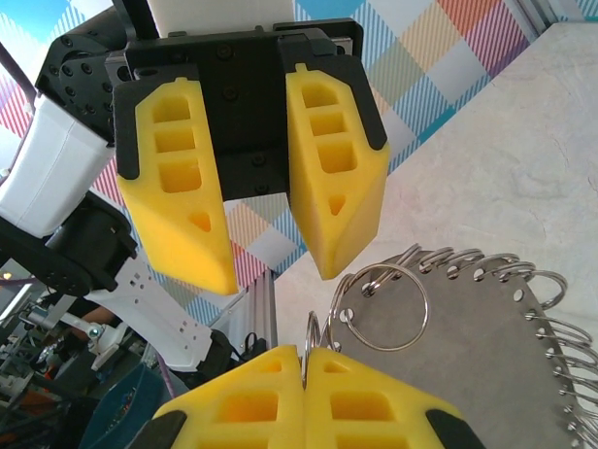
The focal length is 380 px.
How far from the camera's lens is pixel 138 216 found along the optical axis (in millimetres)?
100

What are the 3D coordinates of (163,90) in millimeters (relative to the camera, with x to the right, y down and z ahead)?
(-42, -41, 118)

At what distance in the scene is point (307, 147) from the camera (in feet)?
0.359

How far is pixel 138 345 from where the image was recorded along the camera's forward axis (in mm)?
1372

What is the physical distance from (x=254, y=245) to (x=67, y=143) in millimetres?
606

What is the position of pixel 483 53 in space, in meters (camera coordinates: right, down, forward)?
(0.351, -0.323, 0.718)

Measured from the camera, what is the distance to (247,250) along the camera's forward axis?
2.861 ft

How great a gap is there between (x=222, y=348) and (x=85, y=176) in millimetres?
369

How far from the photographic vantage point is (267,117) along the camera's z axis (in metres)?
0.150

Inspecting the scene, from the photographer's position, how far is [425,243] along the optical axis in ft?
1.804

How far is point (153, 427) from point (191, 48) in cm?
11.6

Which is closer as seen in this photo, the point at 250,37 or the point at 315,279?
the point at 250,37

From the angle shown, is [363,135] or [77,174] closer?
[363,135]

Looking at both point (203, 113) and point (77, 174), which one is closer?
point (203, 113)

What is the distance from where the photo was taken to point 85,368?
11.865 ft

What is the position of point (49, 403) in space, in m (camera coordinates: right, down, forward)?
(-2.021, 1.447, 3.047)

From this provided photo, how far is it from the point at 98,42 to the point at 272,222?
25.19 inches

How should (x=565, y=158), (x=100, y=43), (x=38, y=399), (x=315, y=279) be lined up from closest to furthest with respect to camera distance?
(x=100, y=43) < (x=565, y=158) < (x=315, y=279) < (x=38, y=399)

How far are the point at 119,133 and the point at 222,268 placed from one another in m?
0.050

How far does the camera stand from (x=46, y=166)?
0.982 feet

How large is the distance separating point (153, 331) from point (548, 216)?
1.646ft

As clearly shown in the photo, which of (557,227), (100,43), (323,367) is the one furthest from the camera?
(557,227)

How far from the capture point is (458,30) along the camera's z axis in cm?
69.4
